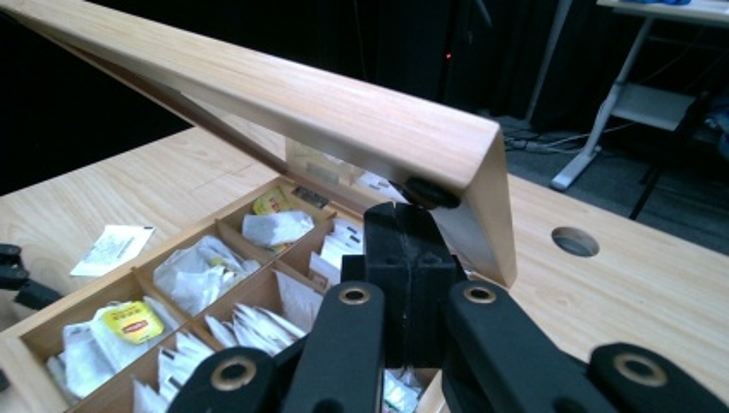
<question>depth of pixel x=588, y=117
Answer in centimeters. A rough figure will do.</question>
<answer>198 cm</answer>
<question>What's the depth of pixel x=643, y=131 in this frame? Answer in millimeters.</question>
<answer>1817 mm</answer>
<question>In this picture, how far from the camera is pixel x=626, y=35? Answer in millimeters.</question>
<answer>1650 mm</answer>
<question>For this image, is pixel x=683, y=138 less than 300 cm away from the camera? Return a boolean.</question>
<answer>true</answer>
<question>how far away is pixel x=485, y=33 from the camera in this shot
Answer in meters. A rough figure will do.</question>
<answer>1.78 m</answer>
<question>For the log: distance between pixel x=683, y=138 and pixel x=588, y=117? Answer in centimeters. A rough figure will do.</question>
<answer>83 cm</answer>
